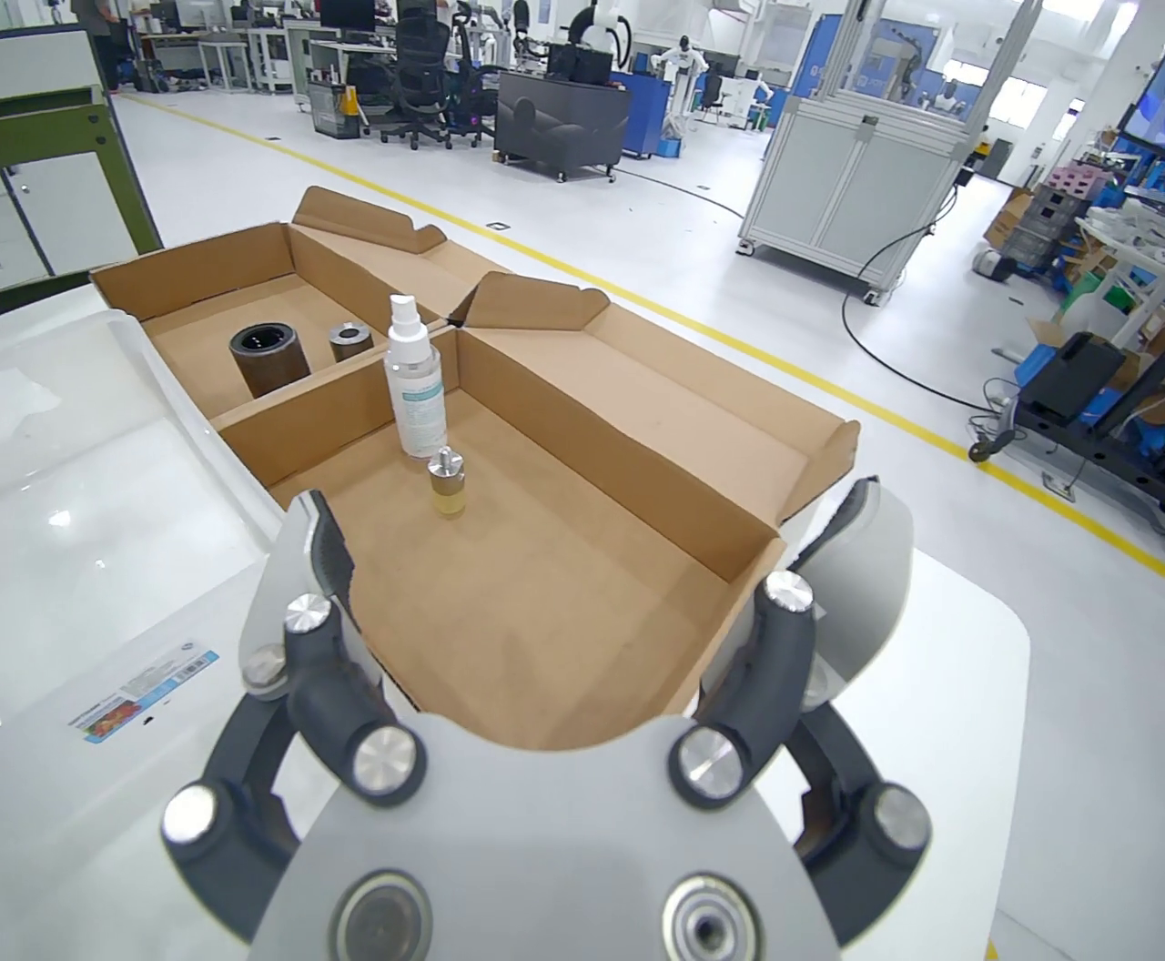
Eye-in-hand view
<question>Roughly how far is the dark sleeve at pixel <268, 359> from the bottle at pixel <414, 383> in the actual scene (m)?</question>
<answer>Somewhere around 0.135m.</answer>
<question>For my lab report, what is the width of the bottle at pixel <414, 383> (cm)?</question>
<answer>That'd be about 3.9cm.</answer>
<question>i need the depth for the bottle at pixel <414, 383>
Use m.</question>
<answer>It's about 0.316m away.</answer>
